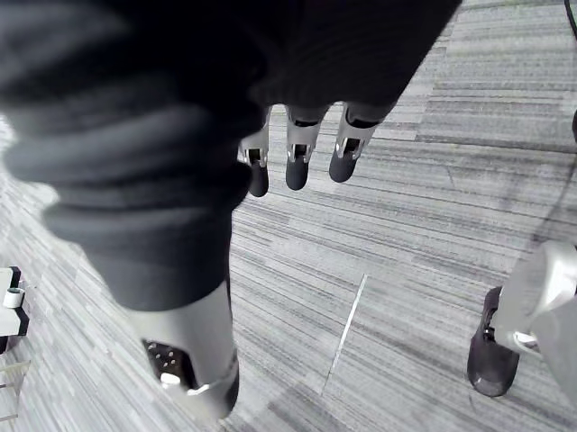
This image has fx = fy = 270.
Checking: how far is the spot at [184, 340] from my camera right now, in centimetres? 6.3 cm
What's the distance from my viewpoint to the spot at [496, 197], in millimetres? 529 mm
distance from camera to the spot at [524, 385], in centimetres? 45.9 cm
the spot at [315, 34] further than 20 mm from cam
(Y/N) Y
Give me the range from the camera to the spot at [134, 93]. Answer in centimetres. 4.2 cm
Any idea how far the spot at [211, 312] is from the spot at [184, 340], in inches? 0.3 in
